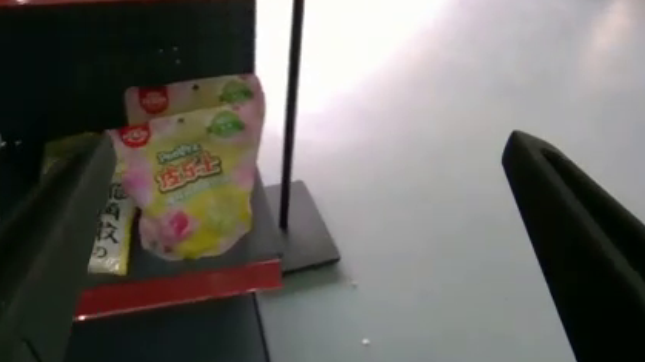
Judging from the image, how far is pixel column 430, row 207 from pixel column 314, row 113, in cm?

Roughly 52.4 cm.

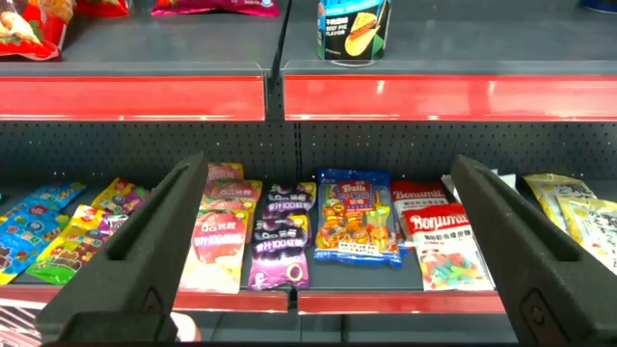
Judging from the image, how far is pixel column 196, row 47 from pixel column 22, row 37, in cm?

Roughly 15.8 cm.

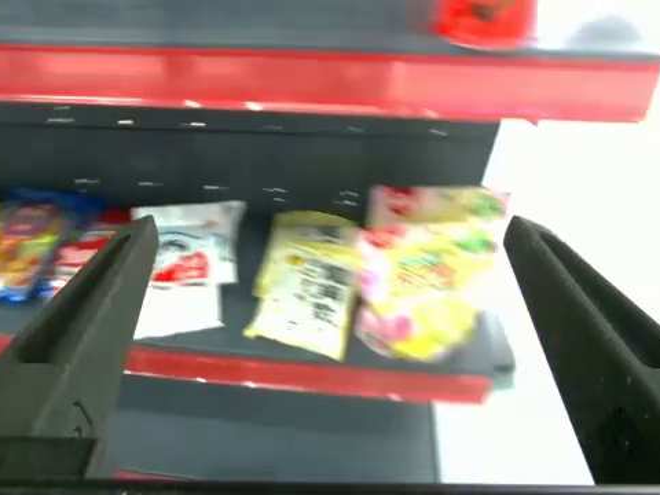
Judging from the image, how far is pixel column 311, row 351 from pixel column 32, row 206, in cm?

Roughly 56.3 cm.

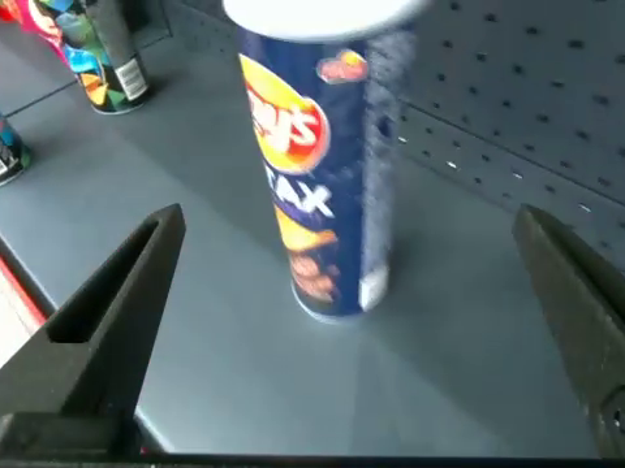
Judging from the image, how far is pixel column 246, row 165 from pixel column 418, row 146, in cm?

Roughly 15.3 cm.

